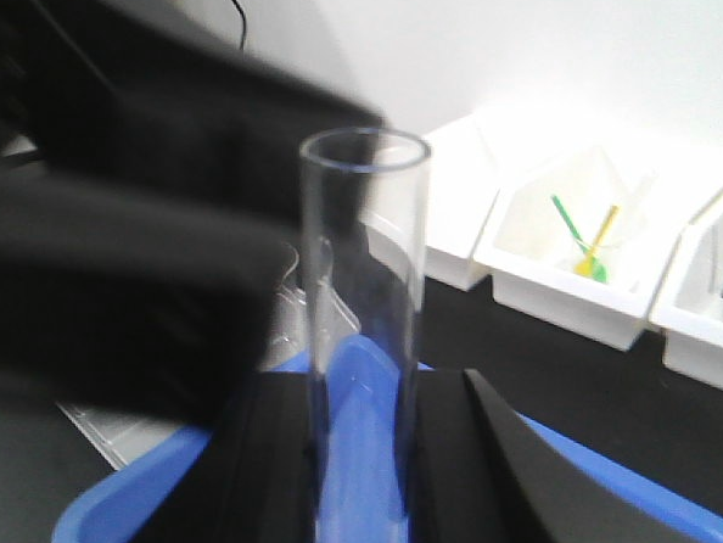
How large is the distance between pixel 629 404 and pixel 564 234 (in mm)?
198

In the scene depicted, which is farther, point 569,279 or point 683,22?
point 683,22

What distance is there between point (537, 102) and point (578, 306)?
30.9 centimetres

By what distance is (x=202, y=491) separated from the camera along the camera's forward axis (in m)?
0.08

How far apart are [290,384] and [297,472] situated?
0.070 ft

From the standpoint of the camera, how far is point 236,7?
39.14 inches

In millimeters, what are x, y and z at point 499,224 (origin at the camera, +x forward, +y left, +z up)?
(550, -126, 43)

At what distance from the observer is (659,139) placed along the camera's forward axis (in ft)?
2.10

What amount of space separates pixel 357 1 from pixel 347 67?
95 mm

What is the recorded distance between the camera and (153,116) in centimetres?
10.6

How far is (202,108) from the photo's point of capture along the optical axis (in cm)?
10.7

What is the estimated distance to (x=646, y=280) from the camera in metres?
0.48

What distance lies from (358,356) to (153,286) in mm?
38

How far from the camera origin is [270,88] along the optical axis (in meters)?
0.11

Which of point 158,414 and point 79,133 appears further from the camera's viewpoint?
point 79,133

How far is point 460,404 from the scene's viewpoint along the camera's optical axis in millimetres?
106

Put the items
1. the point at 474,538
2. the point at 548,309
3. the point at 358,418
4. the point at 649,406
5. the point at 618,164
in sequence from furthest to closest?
the point at 618,164
the point at 548,309
the point at 649,406
the point at 358,418
the point at 474,538

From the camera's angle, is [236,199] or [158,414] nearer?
[158,414]

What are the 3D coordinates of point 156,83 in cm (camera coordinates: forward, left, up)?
(10.7, 3.7, 3.4)

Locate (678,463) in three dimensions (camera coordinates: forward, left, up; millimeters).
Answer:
(437, -225, -136)

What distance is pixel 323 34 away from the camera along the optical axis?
35.94 inches

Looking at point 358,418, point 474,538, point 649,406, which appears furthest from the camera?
point 649,406
